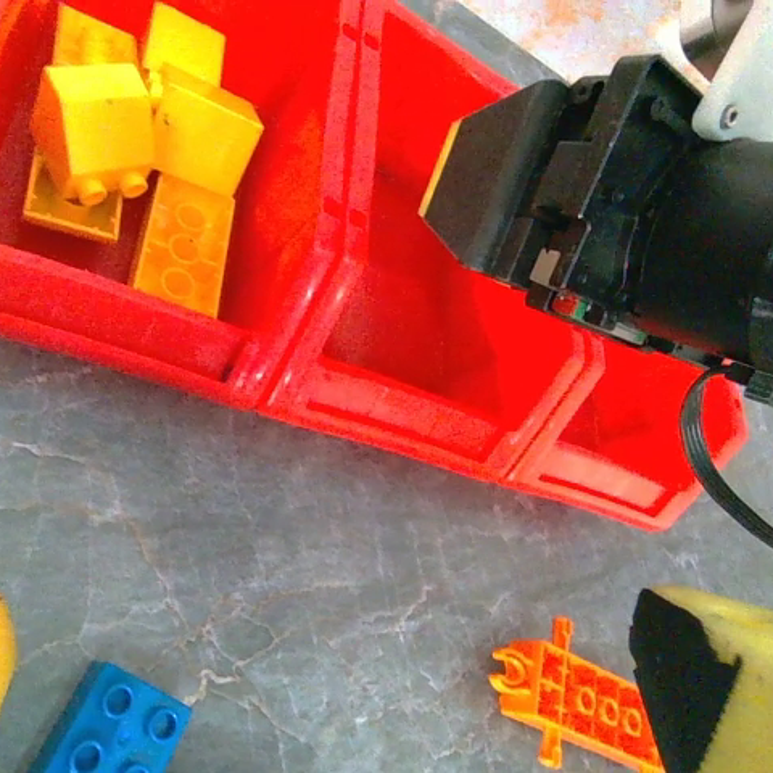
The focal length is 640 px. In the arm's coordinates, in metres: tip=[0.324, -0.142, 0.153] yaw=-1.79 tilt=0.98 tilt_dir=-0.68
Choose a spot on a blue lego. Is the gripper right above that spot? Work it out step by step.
Blue lego: at (116, 730)
Going straight down, the gripper lands at: (81, 637)
Offset right in the image ≈ 0.009 m
Offset up in the image ≈ -0.025 m
Image right, in the arm's axes = (cos(yaw), sin(yaw)) = (cos(-1.79), sin(-1.79)) = (-0.217, -0.976)
Image up, in the arm's axes = (-sin(yaw), cos(yaw)) = (0.976, -0.217)
Move = offset right × image right + offset up × image up = 0.009 × (-0.217, -0.976) + (-0.025) × (0.976, -0.217) = (-0.026, -0.003) m
Target = tip + move = (0.324, -0.142) + (-0.026, -0.003) = (0.298, -0.145) m
Distance to move = √((-0.026)² + (-0.003)²) = 0.026 m
Lined up (within 0.02 m)? 0.026 ≥ 0.02, so no
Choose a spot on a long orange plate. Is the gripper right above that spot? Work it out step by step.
Long orange plate: at (580, 701)
Going straight down, the gripper lands at: (81, 637)
Offset right in the image ≈ 0.211 m
Offset up in the image ≈ -0.026 m
Image right, in the arm's axes = (cos(yaw), sin(yaw)) = (cos(-1.79), sin(-1.79)) = (-0.217, -0.976)
Image up, in the arm's axes = (-sin(yaw), cos(yaw)) = (0.976, -0.217)
Move = offset right × image right + offset up × image up = 0.211 × (-0.217, -0.976) + (-0.026) × (0.976, -0.217) = (-0.071, -0.200) m
Target = tip + move = (0.324, -0.142) + (-0.071, -0.200) = (0.253, -0.342) m
Distance to move = √((-0.071)² + (-0.200)²) = 0.212 m
Lined up (within 0.02 m)? 0.212 ≥ 0.02, so no
